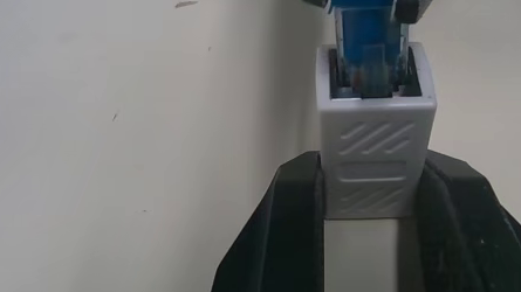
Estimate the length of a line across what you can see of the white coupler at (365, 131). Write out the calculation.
Physical span ≈ 1.9 cm
Edge pixels: (321, 133), (431, 129)
Span in the image = sqrt((431 - 321)^2 + (133 - 129)^2) = 110 px
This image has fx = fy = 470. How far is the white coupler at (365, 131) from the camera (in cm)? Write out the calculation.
Depth = focal length * physical span / span in the image = 470 * 1.9 / 110 = 8.1 cm
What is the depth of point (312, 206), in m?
0.072
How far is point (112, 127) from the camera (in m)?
0.117
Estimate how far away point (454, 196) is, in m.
0.074
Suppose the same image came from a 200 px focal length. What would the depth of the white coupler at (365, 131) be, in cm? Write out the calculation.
Depth = focal length * physical span / span in the image = 200 * 1.9 / 110 = 3.5 cm
